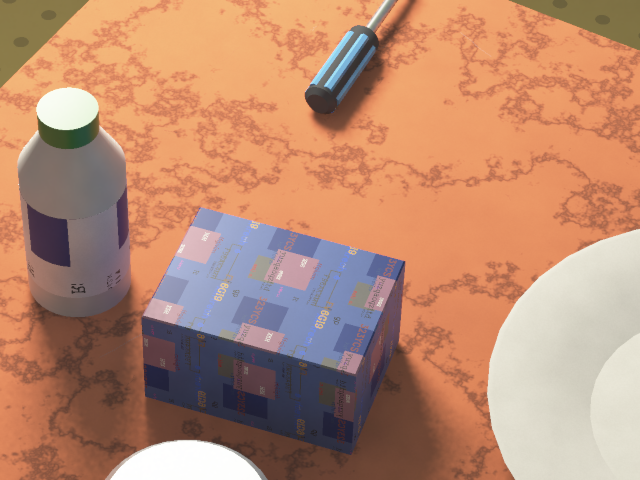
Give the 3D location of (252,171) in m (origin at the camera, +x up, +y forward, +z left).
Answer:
(0.038, 1.227, 0.037)

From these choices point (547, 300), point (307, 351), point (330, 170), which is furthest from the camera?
point (330, 170)

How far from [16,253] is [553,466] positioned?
1.020ft

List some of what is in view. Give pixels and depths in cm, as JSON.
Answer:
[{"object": "bottle", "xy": [74, 208], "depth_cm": 109.1}, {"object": "screwdriver", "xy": [346, 63], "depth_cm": 126.0}]

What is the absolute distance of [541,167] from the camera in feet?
4.054

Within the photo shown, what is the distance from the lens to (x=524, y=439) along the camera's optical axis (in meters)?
1.082

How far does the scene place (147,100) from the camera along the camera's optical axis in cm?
126.4

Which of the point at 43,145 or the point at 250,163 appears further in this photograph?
the point at 250,163

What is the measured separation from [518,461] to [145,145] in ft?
0.990

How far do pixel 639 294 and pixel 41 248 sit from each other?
31.1cm

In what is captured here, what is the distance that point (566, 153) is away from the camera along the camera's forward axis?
1.244 metres

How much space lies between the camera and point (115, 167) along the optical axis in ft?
3.601

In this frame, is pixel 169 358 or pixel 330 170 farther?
pixel 330 170

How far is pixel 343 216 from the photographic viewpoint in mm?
1205

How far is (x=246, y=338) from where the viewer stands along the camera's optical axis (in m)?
1.061

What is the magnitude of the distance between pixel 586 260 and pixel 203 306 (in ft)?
0.709

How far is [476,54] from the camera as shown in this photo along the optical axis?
1299 millimetres

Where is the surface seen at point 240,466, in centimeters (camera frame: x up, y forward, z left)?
(-10.6, 104.2, 3.7)
